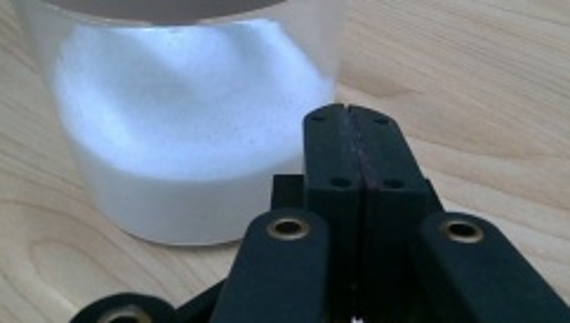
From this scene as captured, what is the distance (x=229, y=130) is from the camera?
117mm

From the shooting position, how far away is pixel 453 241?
7.1cm

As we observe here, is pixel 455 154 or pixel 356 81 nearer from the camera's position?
pixel 455 154

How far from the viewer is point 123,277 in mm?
141

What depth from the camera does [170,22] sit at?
89mm

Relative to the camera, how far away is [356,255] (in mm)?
84

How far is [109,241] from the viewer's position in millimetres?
149

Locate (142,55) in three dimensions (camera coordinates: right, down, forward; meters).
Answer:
(-0.027, -0.020, 0.096)

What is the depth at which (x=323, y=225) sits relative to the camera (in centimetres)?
7.5

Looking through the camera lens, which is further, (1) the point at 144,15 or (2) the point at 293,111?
(2) the point at 293,111

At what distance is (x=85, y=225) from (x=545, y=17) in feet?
0.710

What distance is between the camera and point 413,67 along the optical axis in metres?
0.206

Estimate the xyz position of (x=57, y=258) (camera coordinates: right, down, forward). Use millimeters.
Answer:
(-63, 26, 145)

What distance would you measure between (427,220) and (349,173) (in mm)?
15

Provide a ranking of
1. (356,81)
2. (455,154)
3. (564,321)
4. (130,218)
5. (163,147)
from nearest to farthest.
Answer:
1. (564,321)
2. (163,147)
3. (130,218)
4. (455,154)
5. (356,81)

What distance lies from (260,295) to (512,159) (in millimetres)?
139

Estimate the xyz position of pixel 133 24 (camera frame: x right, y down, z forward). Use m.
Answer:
(-0.027, -0.024, 0.090)

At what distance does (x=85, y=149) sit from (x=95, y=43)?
4.0 cm

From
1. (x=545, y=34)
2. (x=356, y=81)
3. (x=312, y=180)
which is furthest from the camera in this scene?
(x=545, y=34)

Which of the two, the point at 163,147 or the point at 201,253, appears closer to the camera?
the point at 163,147

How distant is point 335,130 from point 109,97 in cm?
4.7

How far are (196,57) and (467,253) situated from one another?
6.0 centimetres

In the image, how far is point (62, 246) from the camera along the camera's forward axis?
147 mm
